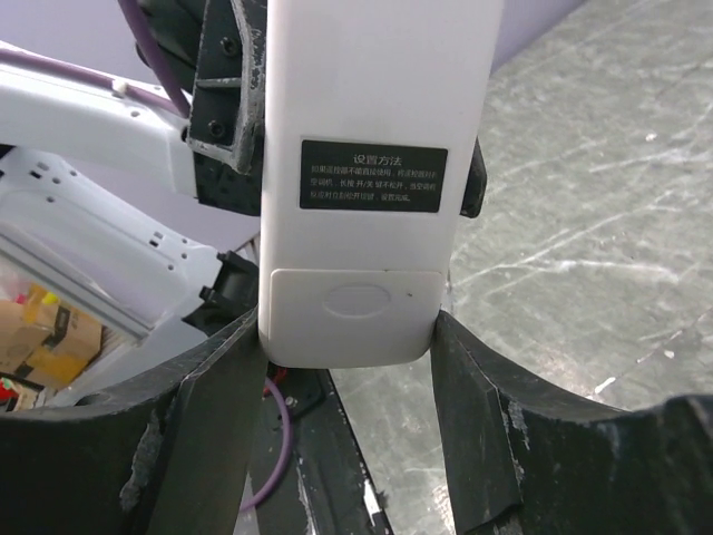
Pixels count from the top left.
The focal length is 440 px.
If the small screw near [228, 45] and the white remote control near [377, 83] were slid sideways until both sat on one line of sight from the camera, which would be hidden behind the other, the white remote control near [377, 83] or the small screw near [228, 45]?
The small screw.
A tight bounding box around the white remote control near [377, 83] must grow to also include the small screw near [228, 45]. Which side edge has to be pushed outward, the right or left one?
Left.
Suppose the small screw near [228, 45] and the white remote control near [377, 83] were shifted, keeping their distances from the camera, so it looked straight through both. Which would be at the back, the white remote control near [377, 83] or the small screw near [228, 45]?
The small screw.
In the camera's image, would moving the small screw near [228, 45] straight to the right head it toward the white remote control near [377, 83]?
Yes.
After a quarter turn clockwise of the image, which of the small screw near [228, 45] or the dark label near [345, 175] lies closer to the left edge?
The dark label.
